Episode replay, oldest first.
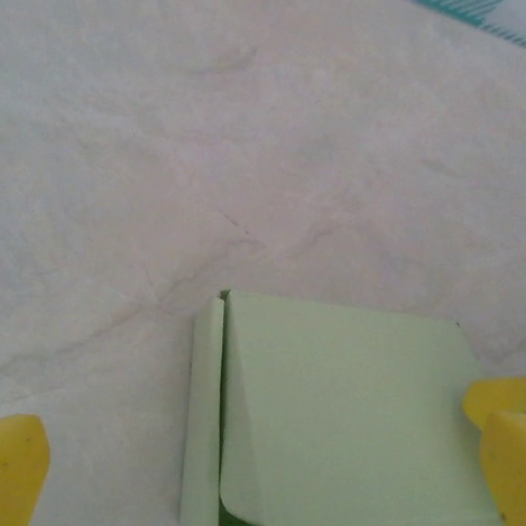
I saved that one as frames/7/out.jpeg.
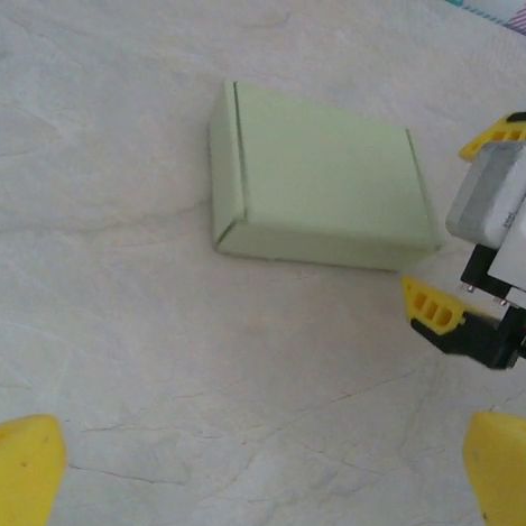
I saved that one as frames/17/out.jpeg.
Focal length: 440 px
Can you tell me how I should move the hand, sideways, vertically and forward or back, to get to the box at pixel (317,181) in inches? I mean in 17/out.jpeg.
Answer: right: 1.4, then up: 0.1, then forward: 7.8
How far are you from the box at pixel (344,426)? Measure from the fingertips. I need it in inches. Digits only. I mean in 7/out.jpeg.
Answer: 3.6
